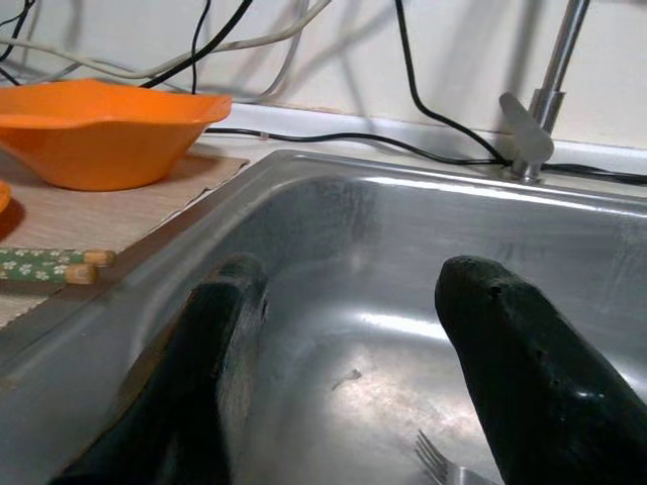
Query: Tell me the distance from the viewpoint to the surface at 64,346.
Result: 5.5 inches.
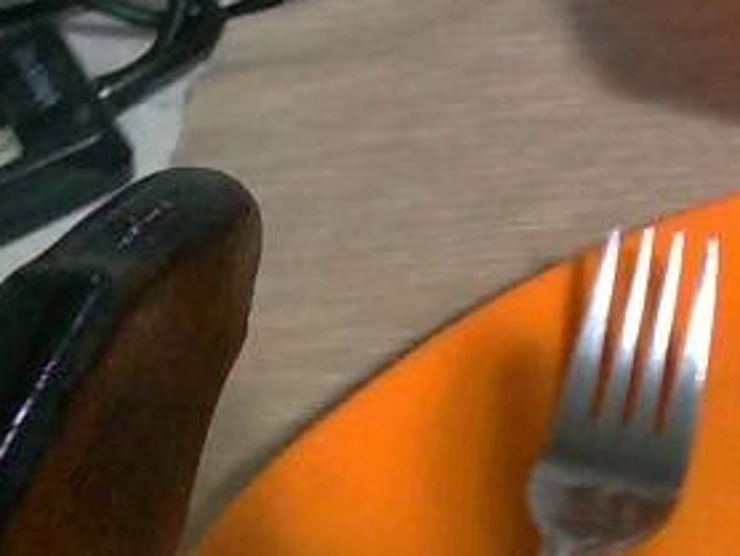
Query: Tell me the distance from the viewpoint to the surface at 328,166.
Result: 11.4 inches.
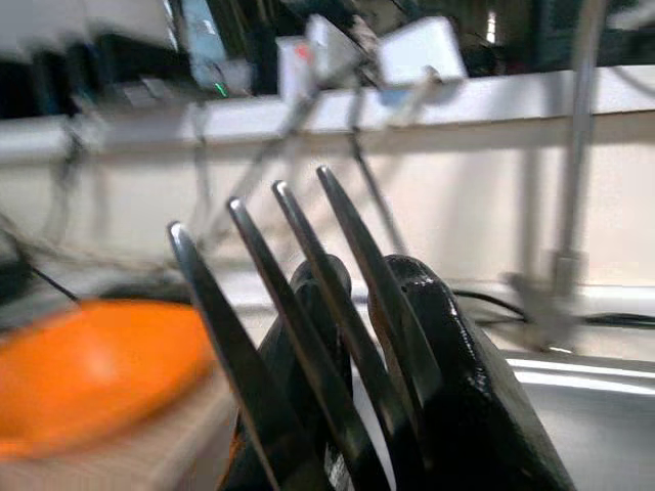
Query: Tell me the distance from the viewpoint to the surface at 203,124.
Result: 17.3 inches.
